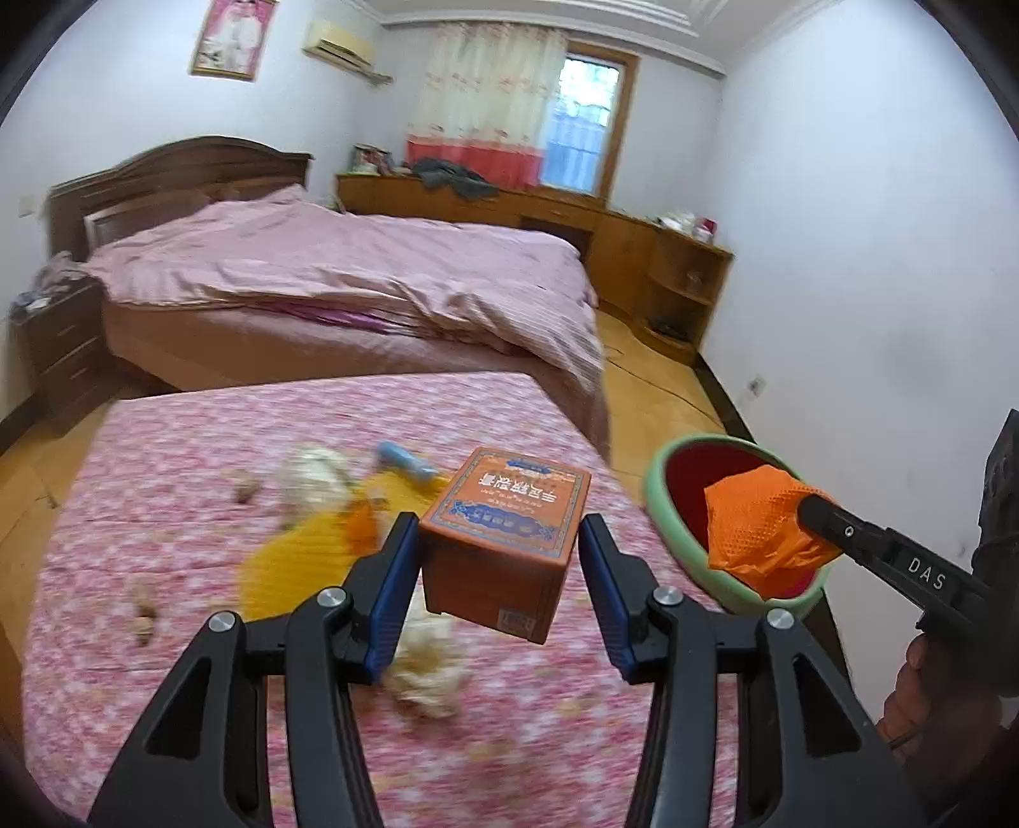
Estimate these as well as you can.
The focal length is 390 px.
**Would you mind estimating how wide the orange box is, in centimeters? A rough figure will do. Digits only.**
4

**So how far is the orange bag @ 758,541 from the floral cloth @ 542,742, in centimeters? A rough figure will do. Digits only.**
17

**Which is nearest the camera out of the orange box and the orange bag?**
orange box

**How far away from the viewer does the floral cloth @ 542,742 sit, in centimeters? A rough figure will do. Digits only.**
17

